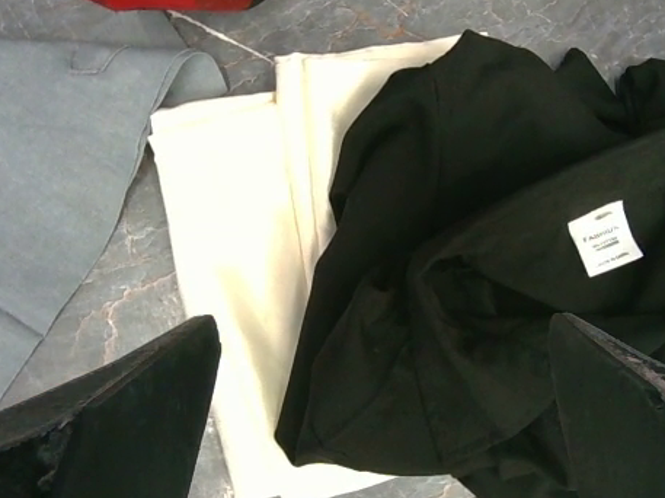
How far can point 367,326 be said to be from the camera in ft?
0.903

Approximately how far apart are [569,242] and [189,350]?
216 mm

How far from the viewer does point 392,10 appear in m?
0.355

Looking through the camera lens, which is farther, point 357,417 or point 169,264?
point 169,264

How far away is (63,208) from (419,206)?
19.8 centimetres

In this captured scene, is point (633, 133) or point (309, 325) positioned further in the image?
point (633, 133)

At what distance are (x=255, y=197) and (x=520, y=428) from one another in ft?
0.616

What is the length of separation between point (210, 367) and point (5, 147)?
0.827 feet

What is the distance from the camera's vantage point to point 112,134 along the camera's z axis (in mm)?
321

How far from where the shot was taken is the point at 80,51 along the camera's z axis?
0.322 meters

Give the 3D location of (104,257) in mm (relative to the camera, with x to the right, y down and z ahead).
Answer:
(-129, 5, 337)

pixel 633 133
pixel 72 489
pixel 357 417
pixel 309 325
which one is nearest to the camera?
pixel 72 489

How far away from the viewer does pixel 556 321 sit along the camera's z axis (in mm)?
137

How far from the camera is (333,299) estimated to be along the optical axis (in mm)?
302

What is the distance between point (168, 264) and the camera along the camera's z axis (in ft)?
1.115

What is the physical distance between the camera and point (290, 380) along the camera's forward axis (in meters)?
0.314

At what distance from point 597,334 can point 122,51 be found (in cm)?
29.0

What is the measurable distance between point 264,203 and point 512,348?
0.158 m

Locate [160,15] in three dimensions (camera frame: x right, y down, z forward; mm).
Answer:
(-99, -136, 342)

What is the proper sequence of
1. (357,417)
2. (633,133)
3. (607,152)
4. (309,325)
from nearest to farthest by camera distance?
(607,152) < (357,417) < (309,325) < (633,133)

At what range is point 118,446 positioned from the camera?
9.7 centimetres

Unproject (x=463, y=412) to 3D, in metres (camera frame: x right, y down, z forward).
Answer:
(0.066, 0.083, 0.282)
